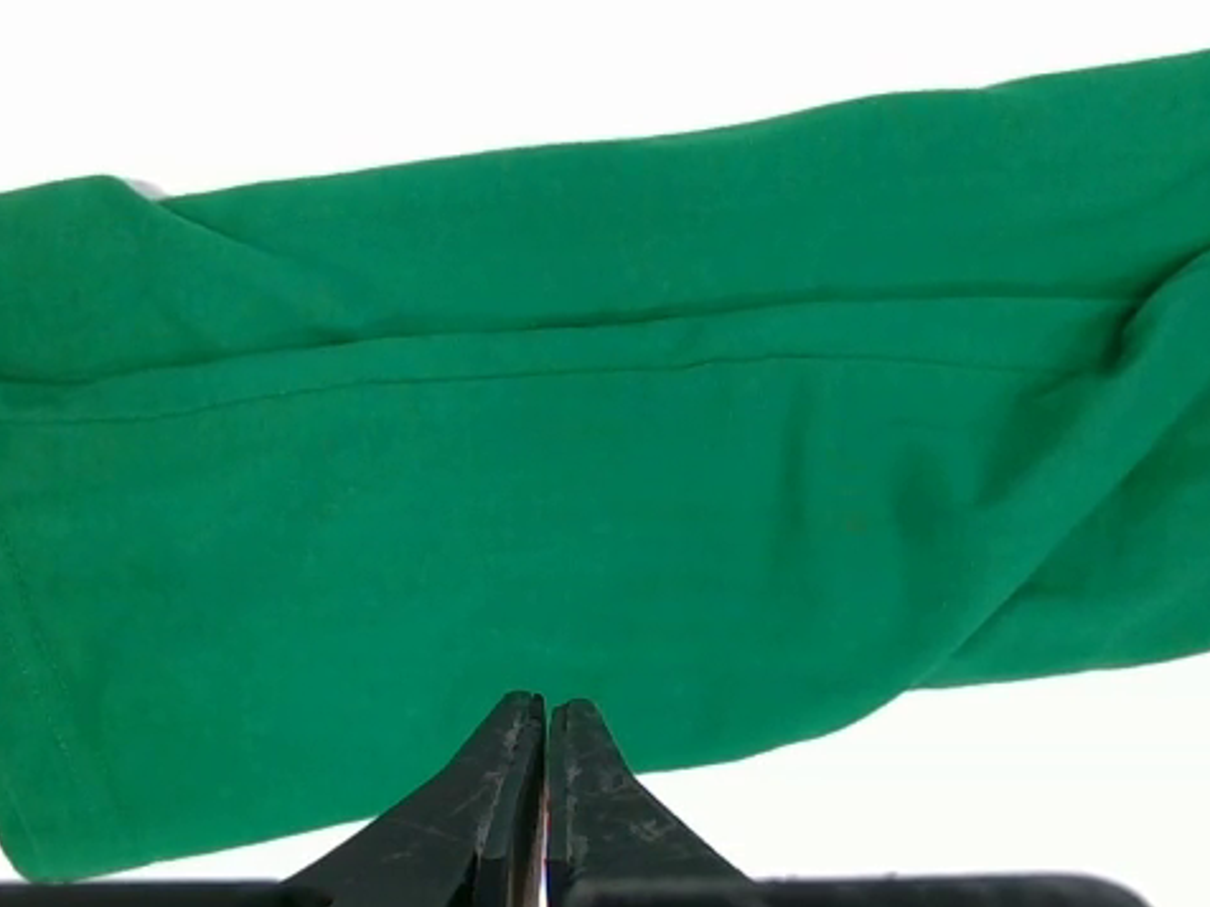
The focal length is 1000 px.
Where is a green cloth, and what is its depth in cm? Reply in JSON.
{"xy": [738, 435], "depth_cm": 24.6}
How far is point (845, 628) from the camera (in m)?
0.268
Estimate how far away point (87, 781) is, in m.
0.254
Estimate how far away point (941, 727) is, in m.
0.294
